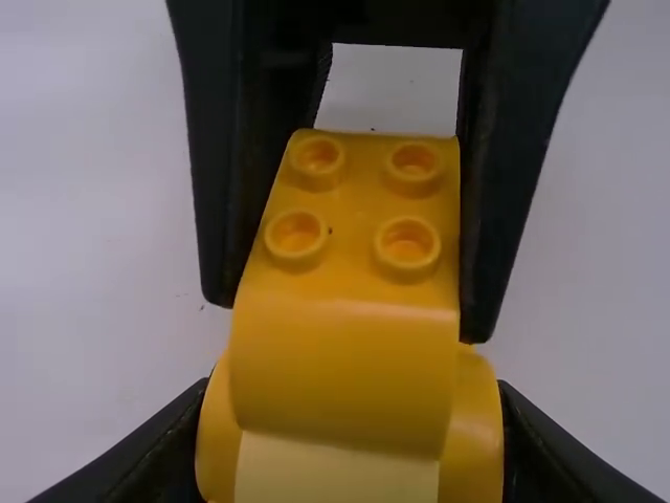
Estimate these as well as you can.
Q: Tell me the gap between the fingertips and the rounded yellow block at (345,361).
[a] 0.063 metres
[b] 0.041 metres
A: [b] 0.041 metres
